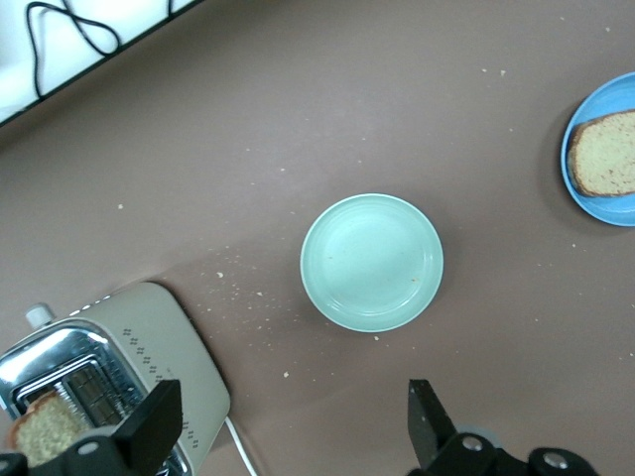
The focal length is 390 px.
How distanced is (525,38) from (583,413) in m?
0.55

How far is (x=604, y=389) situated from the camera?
1.889 ft

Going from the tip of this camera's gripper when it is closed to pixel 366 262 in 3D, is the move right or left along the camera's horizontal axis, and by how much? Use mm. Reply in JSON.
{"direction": "right", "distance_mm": 77}

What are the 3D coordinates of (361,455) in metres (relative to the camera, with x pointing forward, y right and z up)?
(0.612, 0.066, -0.342)

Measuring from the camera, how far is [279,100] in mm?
530

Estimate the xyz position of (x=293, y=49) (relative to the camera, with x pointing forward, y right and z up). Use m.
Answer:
(0.519, -0.037, 0.262)

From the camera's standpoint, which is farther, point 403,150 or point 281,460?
point 281,460

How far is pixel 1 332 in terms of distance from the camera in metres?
0.60

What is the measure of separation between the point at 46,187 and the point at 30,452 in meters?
0.36

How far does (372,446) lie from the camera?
0.61 meters

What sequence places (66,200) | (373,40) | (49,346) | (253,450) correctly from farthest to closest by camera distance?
(253,450) → (66,200) → (373,40) → (49,346)

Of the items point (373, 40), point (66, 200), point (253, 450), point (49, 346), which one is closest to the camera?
point (49, 346)

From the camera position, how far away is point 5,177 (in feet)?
1.85

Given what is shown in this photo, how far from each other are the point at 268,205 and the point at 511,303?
383mm

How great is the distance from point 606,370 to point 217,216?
0.62 metres

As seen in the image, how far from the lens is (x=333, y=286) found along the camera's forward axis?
56.3 cm

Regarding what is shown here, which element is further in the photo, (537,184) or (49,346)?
(537,184)

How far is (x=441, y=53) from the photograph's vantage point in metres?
0.51

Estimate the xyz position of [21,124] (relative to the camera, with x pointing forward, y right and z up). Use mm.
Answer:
(551, -433, 171)

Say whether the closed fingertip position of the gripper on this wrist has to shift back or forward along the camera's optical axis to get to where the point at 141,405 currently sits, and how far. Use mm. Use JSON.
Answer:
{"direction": "back", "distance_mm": 37}

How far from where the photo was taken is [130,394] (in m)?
0.41

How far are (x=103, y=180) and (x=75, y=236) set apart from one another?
97mm

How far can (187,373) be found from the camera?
1.642 ft

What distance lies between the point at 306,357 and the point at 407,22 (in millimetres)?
496

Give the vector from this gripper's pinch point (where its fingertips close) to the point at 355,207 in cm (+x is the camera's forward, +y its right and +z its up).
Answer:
(37.2, 5.9, 11.0)

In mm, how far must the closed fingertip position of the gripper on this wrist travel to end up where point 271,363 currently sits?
452

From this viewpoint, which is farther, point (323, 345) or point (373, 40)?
point (323, 345)
